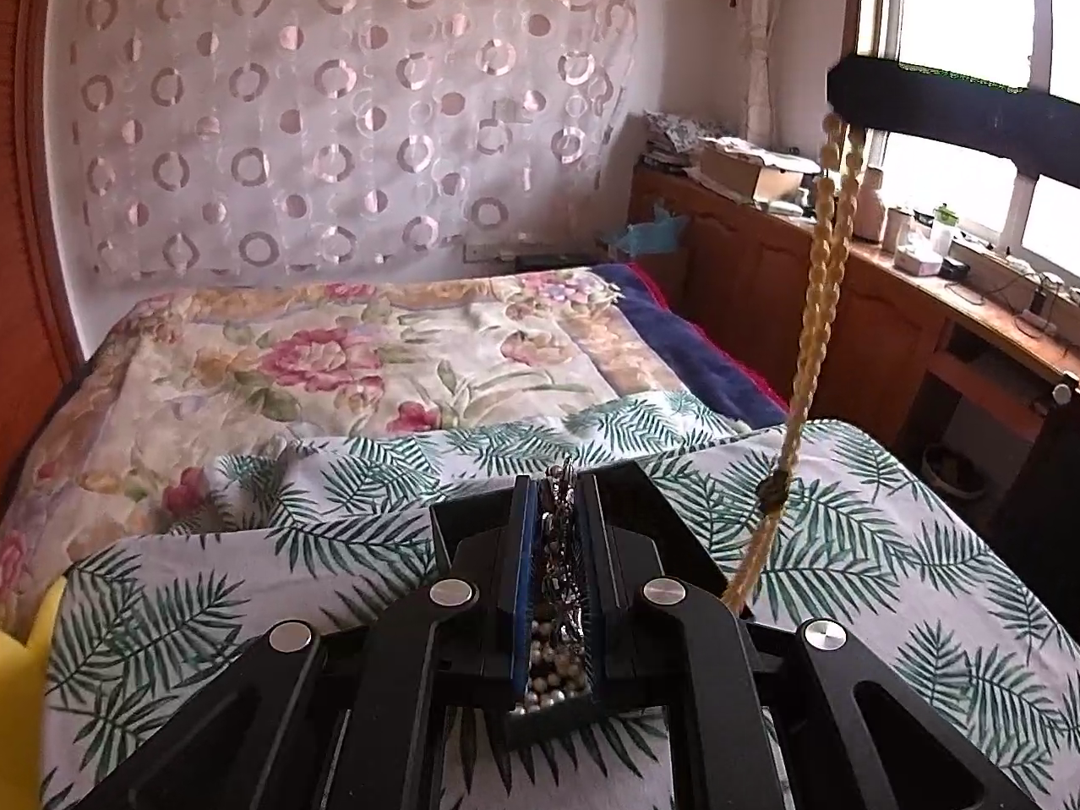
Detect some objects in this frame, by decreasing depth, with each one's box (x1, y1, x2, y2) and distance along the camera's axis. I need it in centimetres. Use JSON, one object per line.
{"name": "blue plastic bag", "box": [603, 201, 689, 259], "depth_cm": 188.1}
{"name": "cardboard box", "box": [697, 138, 819, 202], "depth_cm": 161.1}

